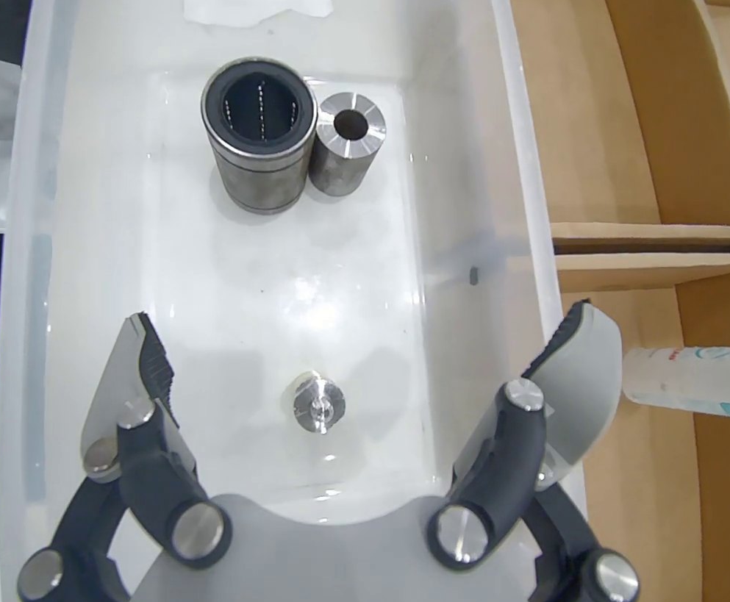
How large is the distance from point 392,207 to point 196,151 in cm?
13.0

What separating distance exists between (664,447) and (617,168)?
0.22m

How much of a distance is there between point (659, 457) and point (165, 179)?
0.40 meters

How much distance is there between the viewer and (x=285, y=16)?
185 millimetres

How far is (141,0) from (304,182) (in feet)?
0.41

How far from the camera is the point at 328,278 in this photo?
8.70 inches

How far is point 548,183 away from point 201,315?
10.29 inches

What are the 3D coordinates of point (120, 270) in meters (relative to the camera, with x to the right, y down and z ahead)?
(-0.141, -0.017, 0.190)

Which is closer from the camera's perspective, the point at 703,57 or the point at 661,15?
the point at 703,57

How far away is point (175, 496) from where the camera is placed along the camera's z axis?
67 mm

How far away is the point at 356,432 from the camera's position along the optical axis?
0.22m

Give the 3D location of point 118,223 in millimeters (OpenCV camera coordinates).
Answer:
(-144, -45, 192)

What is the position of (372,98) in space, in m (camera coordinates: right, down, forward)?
(0.004, -0.142, 0.242)

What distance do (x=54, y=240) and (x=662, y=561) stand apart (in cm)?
41.8

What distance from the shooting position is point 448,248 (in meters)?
0.21

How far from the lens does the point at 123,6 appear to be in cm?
16.2

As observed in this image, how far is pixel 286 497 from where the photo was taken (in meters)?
0.20

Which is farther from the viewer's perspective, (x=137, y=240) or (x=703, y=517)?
(x=703, y=517)

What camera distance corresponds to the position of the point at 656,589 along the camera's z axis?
9.79 inches

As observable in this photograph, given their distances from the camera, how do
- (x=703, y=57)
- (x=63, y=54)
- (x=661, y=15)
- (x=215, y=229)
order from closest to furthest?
(x=63, y=54) < (x=215, y=229) < (x=703, y=57) < (x=661, y=15)

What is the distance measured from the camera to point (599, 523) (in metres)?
0.24

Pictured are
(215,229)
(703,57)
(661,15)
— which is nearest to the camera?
(215,229)

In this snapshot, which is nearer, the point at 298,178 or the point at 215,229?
the point at 298,178
